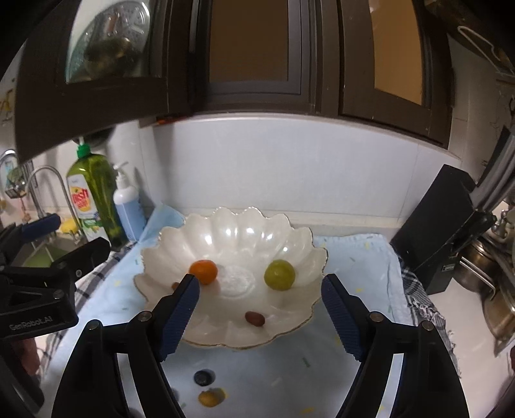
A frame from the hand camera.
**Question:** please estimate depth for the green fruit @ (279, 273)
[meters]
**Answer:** 0.282

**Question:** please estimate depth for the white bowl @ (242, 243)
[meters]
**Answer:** 0.385

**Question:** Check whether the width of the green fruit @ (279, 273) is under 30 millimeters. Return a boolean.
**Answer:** False

